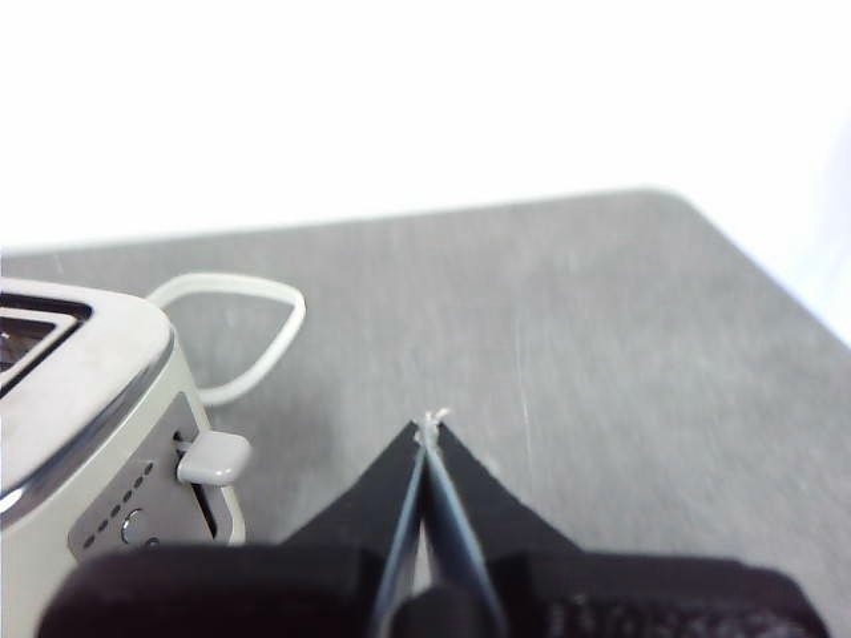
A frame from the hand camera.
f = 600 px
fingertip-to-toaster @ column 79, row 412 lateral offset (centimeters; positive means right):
-14
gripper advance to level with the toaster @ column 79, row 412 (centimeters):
9
